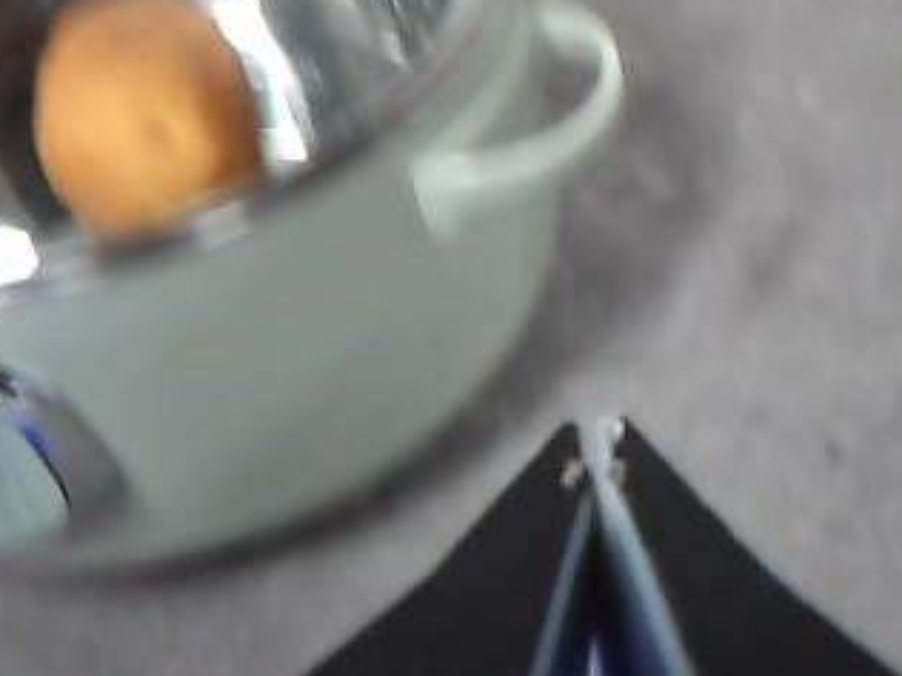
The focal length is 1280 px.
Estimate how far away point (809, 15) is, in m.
0.531
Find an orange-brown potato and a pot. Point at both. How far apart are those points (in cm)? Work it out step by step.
Orange-brown potato: at (149, 106), depth ≈ 36.4 cm
Pot: at (264, 329), depth ≈ 30.3 cm
Difference in the image plane ≈ 7.5 cm
Depth difference = 36.4 - 30.3 = 6.1 cm
Distance = √(difference in the image plane² + depth difference²) = √(7.5² + 6.1²) = 9.7 cm
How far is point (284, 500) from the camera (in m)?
0.343
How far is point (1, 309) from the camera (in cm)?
27.6
